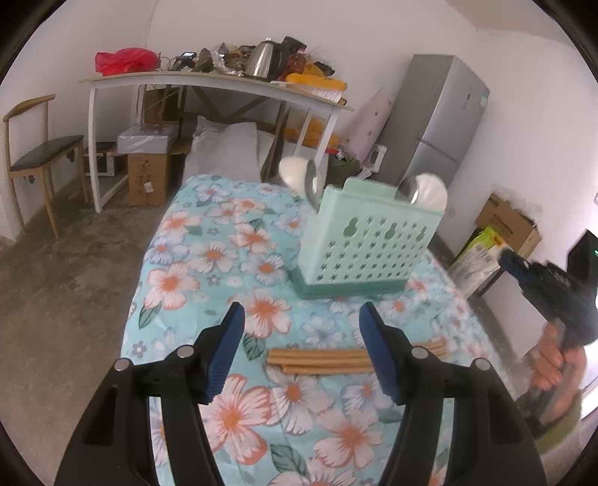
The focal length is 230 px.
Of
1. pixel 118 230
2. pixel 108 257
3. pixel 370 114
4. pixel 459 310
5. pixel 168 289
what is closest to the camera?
pixel 168 289

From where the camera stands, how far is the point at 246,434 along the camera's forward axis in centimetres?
13.4

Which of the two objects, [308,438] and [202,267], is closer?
[308,438]

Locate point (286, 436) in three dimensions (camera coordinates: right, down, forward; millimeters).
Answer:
(-10, 147, 140)

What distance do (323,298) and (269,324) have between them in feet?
0.273

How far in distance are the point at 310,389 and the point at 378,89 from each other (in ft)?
7.908

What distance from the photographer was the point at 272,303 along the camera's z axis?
254 millimetres

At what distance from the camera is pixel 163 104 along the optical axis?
1136mm

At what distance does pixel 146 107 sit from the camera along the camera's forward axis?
43.37 inches

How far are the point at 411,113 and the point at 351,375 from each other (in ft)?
6.975

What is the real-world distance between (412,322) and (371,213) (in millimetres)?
169

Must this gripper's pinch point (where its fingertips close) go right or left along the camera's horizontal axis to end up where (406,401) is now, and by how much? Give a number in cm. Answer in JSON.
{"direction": "right", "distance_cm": 3.5}

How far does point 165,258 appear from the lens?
0.805ft

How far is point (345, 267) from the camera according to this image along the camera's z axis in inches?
10.82

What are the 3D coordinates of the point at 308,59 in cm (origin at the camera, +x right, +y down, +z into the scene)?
(7.1, -152.6, 135.1)

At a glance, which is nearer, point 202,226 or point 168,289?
point 168,289

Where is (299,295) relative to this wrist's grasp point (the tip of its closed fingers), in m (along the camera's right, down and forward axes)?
(0.001, 0.019, 0.147)

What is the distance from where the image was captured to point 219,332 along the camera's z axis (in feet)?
0.288

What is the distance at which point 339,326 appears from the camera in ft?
0.836

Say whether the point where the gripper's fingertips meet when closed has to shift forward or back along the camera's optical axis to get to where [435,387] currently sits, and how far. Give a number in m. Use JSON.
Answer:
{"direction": "back", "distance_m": 0.076}

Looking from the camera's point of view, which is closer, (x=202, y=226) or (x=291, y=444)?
(x=291, y=444)

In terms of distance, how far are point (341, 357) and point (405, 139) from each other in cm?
201.6

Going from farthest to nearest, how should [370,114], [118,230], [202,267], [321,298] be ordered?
[370,114], [118,230], [321,298], [202,267]

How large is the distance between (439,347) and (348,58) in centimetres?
224.4

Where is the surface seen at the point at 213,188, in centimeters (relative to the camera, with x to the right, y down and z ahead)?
(-16.5, -12.3, 41.0)

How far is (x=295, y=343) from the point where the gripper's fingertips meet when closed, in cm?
11.0

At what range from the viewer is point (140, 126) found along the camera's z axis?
0.923 metres
